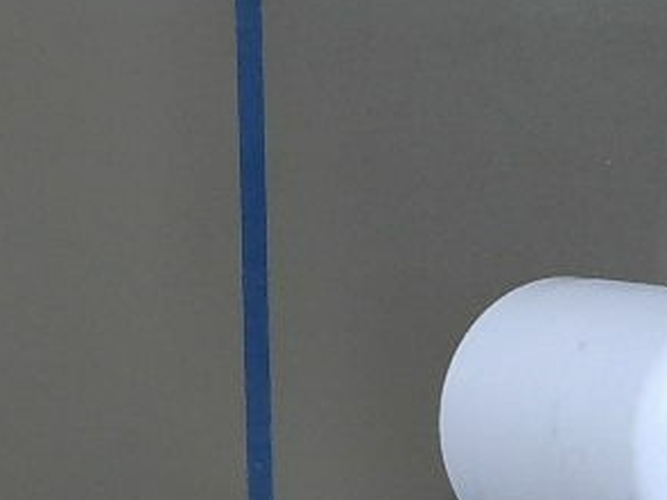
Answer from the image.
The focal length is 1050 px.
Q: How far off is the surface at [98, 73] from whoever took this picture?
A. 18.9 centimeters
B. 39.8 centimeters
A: B
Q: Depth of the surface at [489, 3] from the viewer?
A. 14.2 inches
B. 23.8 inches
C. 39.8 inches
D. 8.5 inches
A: A
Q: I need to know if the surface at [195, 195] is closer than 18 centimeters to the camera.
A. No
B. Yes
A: A
